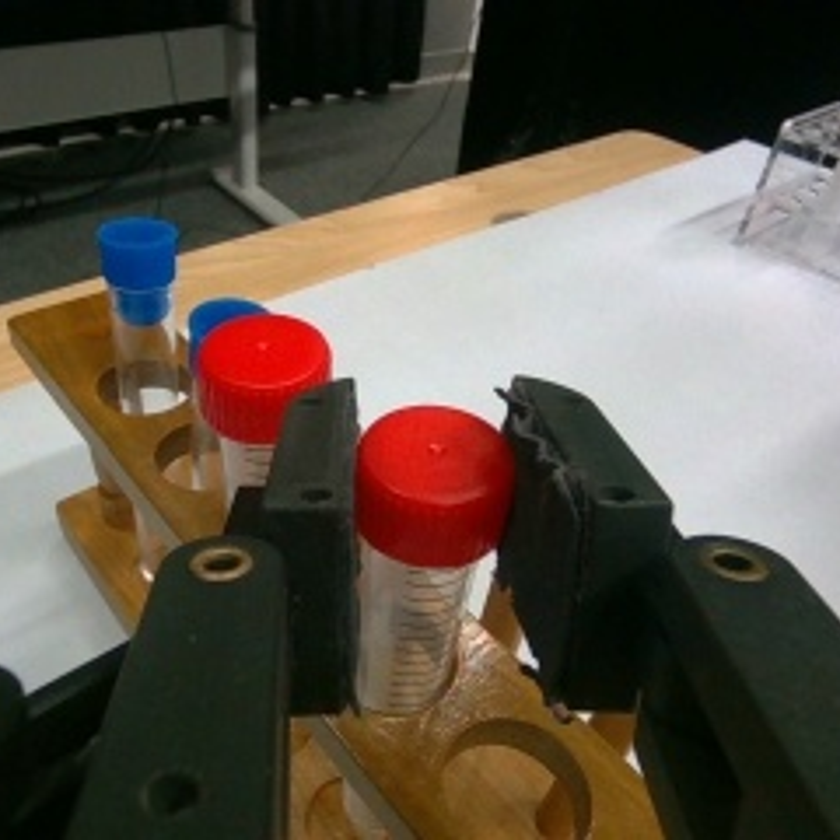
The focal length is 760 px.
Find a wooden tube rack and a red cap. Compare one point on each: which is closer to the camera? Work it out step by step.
Wooden tube rack: pixel (456, 768), depth: about 12.0 cm
Red cap: pixel (435, 463), depth: about 9.2 cm
Depths: 9.2 < 12.0
Closer: red cap
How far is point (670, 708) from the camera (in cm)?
7.2
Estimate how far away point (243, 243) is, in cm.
46.2
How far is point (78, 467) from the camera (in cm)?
27.9
